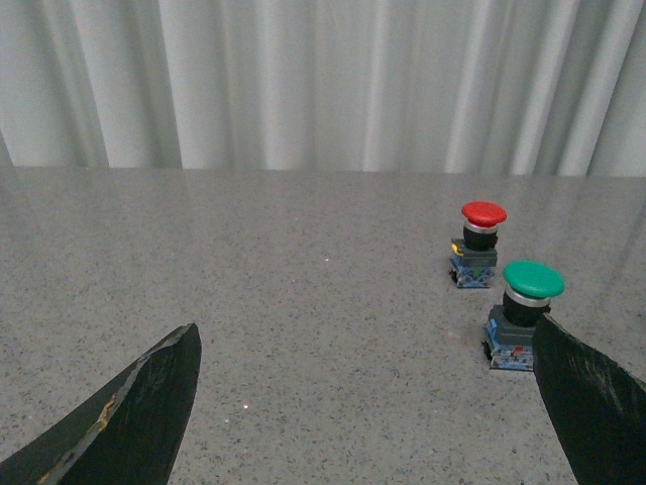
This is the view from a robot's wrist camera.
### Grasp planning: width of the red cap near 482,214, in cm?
My estimate is 3.6cm.

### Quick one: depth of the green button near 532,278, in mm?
Estimated at 267mm.

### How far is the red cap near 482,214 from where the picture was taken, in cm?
The red cap near 482,214 sits about 35.3cm away.

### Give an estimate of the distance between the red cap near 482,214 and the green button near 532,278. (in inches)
Around 3.9in.

